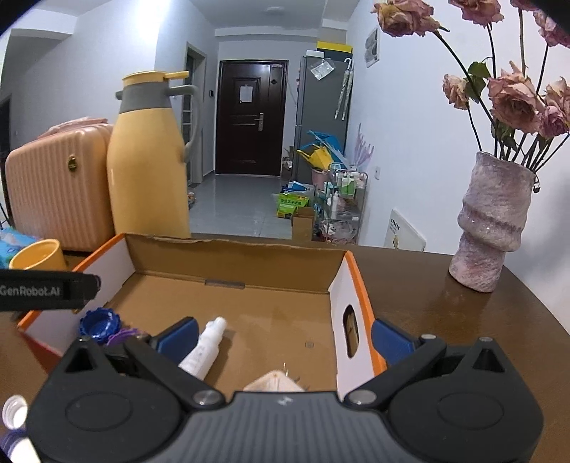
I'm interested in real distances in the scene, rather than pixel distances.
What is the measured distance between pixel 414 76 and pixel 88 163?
4.703ft

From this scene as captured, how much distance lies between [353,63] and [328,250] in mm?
2863

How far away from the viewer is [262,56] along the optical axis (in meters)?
3.53

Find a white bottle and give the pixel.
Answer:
(203, 347)

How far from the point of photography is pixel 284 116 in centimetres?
405.9

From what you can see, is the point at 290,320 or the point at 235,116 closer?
the point at 290,320

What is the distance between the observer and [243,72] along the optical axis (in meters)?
3.70

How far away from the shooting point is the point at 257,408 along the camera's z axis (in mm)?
52

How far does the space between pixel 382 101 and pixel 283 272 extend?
172.6 cm

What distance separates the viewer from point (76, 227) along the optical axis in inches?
14.60

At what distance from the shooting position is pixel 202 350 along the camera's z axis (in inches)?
9.09

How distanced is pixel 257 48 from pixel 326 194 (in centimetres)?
335.6

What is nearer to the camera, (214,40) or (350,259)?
(350,259)

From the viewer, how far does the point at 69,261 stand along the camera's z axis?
37.9 centimetres

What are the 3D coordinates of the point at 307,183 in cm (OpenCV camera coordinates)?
(23.9, -83.9, 292.9)

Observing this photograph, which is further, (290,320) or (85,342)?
(290,320)

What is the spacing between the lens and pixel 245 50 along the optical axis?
3.46m

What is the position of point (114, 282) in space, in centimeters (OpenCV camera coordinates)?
(-24.6, 3.5, 32.2)
